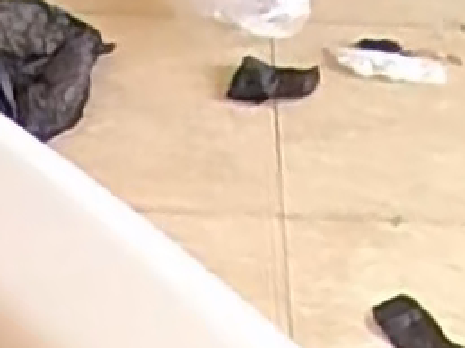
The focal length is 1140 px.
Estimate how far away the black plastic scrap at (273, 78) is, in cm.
118.8
